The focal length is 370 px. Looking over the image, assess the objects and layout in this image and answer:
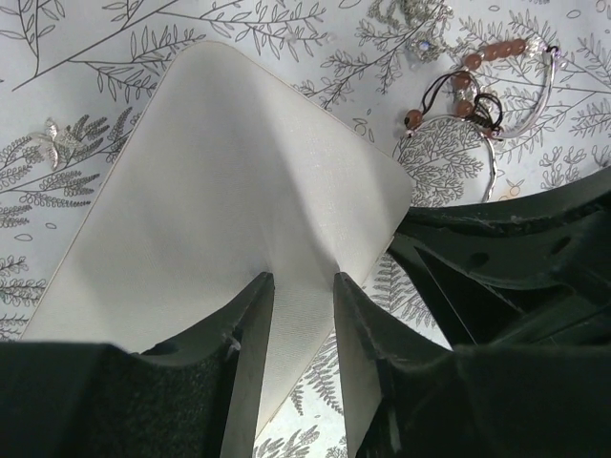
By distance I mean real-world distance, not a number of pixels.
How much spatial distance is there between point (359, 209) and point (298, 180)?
0.090ft

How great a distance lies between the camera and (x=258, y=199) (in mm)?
140

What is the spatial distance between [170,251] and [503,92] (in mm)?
187

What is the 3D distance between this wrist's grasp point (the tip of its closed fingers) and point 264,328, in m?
0.032

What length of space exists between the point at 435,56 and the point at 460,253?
108 millimetres

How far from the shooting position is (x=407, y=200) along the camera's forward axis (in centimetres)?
15.3

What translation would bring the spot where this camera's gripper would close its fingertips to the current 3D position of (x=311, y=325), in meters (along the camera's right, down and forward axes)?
(0.005, 0.020, 0.007)

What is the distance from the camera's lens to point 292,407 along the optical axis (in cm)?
22.3

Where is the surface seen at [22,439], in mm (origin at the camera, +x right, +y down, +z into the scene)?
(-23, 17, 30)

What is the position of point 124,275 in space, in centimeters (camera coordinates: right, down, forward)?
(-7.0, 1.6, 14.1)

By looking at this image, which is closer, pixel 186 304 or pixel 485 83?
pixel 186 304

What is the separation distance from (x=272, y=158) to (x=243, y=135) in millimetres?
13

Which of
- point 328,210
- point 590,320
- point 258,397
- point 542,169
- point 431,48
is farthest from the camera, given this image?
point 542,169

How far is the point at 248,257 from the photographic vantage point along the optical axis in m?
0.145

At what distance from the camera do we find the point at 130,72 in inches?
6.37

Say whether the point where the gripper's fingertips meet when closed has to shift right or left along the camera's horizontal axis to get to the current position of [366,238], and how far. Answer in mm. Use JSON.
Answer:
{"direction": "right", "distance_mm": 28}

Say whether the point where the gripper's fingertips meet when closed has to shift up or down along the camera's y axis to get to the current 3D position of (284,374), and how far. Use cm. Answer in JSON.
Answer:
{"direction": "down", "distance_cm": 4.3}

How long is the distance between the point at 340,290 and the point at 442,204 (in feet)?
0.369

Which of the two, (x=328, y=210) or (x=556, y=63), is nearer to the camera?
(x=328, y=210)

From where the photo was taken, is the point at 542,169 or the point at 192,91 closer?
the point at 192,91

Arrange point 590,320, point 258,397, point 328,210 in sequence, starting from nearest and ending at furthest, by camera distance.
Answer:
point 590,320 → point 258,397 → point 328,210

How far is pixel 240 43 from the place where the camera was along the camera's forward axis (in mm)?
167

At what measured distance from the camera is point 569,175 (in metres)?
0.219

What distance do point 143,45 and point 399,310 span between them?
18.9 cm

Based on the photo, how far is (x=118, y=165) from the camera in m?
0.131

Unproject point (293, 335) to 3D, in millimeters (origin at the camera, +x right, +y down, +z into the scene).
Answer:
(-6, 43, 156)

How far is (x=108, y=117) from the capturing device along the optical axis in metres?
0.165
